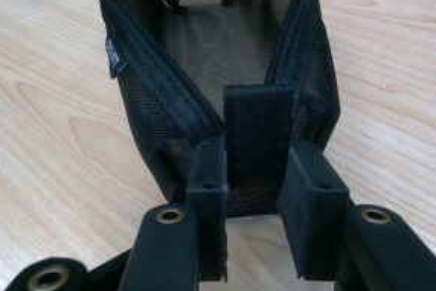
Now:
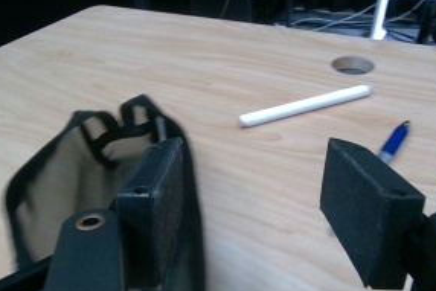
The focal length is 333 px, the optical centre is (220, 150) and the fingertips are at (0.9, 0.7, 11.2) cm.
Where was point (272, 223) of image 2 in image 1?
[371, 81]
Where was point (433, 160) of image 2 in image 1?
out of view
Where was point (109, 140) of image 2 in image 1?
out of view
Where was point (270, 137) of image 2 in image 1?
[362, 2]
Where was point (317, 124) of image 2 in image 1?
out of view
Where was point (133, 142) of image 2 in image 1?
out of view
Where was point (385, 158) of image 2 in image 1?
out of view
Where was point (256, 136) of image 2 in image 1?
[345, 0]
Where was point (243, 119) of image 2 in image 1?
out of view
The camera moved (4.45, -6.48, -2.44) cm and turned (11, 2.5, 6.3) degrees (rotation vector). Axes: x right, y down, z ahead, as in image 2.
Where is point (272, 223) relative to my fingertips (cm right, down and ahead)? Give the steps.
Same point in image 1: (371, 81)
Lens distortion: small
Corrected for the turn = (371, 81) rotated by (-11, -2.5, -6.3) degrees = (346, 132)
Shift in y = 132 - 223 = -91 px
Pixels from centre = 132 - 150 = -18 px
Depth = (focal length × move down - pixels from centre × move ahead) / shift = (333 × (-6.48) - (-18) × (-2.44)) / (-91) = (-2157.84 - 43.92) / (-91) = -2201.76 / (-91) = 24.2 cm
Right of the camera = (x - centre x) × depth / focal length = (272 - 220) × 24.2 / 333 = 3.8 cm
Down from the camera = (y - centre y) × depth / focal length = (223 - 150) × 24.2 / 333 = 5.3 cm
From the fingertips = (right, down, depth) - fingertips = (3.8, 5.3, 24.2) - (0.9, 0.7, 11.2) = (2.9, 4.6, 13.0) cm
Is that point where the fingertips would close? no
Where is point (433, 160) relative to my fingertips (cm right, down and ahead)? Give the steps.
Same point in image 1: out of view, so can't triangulate
Estimated depth ≈ 27.0 cm
Right of the camera ≈ 17.5 cm
Down from the camera ≈ 0.9 cm
From the fingertips = (right, down, depth) - fingertips = (17.5, 0.9, 27.0) - (0.9, 0.7, 11.2) = (16.6, 0.2, 15.8) cm
Is that point where the fingertips would close? no
